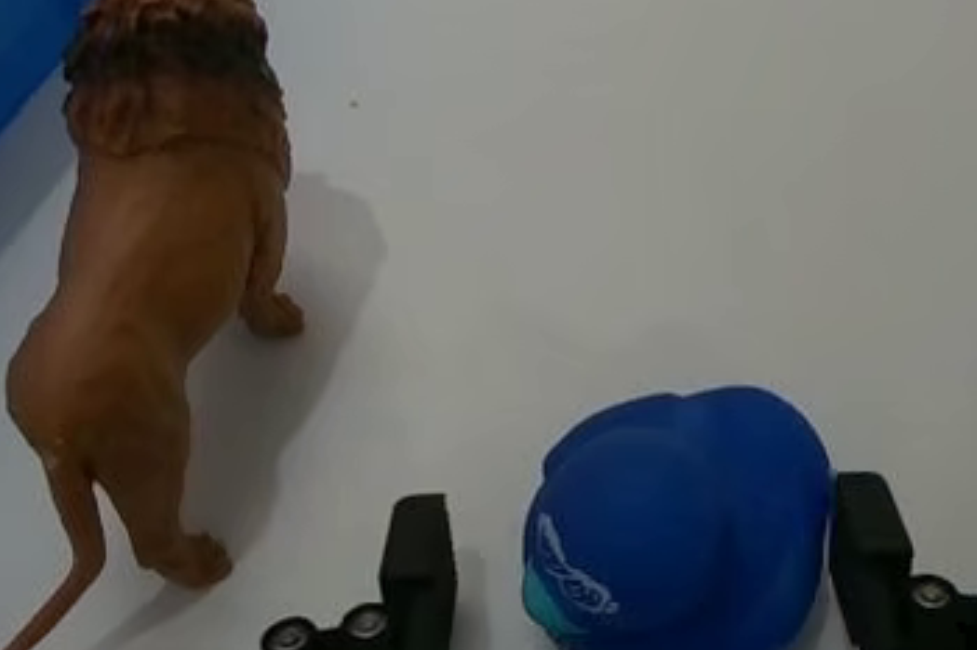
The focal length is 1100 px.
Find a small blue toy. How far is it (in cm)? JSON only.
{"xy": [674, 545], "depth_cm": 15.1}
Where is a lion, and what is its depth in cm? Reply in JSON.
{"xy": [177, 104], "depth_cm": 16.5}
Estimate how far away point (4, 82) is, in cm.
23.1
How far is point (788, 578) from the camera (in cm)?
16.5
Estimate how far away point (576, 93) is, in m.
0.250
